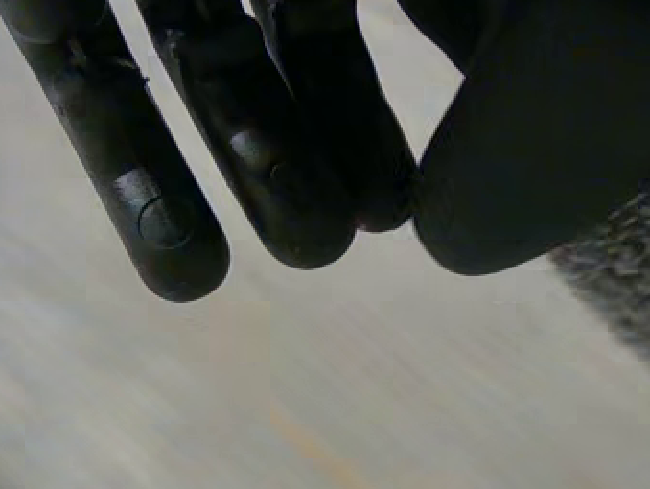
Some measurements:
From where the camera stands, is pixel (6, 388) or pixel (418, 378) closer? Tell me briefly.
Measured from the camera, the closer of pixel (6, 388) and pixel (418, 378) is pixel (418, 378).

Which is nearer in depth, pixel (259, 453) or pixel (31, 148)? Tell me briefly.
Out of pixel (259, 453) and pixel (31, 148), closest to the camera is pixel (259, 453).

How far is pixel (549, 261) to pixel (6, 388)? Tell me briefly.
The vector from pixel (549, 261) to pixel (6, 388) has a length of 50.4 cm.

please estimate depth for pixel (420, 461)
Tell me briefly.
The camera sees pixel (420, 461) at a depth of 54.3 cm.

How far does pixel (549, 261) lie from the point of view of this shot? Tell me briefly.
From where the picture was taken, pixel (549, 261) is about 55.2 cm away.

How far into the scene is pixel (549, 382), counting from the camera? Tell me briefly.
In this image, the depth of pixel (549, 382) is roughly 52.5 cm.

